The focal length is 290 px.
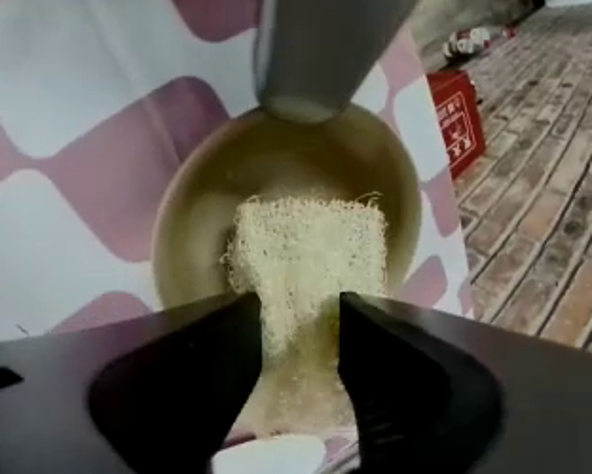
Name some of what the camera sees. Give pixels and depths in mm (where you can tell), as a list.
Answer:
- bowl [257,177]
- yellow scrub sponge [298,243]: 121 mm

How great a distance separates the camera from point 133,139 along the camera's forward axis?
0.114 metres

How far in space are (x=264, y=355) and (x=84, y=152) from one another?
0.372 feet

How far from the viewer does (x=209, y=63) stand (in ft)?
0.367

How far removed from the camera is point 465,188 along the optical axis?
54.0 centimetres

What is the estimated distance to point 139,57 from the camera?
9.9cm

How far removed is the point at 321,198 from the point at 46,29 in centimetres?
14.2

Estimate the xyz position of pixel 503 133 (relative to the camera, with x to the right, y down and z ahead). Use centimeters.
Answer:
(52.7, -23.1, 59.9)

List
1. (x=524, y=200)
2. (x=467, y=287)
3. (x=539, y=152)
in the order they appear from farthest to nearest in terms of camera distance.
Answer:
1. (x=539, y=152)
2. (x=524, y=200)
3. (x=467, y=287)

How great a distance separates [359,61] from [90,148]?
118 mm

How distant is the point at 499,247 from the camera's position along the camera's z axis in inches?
16.45

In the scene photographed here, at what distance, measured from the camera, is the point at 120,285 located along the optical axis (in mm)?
140

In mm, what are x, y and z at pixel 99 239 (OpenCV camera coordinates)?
(-94, 6, 127)

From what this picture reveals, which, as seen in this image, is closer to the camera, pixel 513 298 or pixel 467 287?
pixel 467 287

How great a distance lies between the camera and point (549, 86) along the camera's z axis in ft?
2.083

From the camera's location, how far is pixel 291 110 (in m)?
0.071

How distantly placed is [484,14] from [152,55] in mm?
1881

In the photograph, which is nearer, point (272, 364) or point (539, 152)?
point (272, 364)
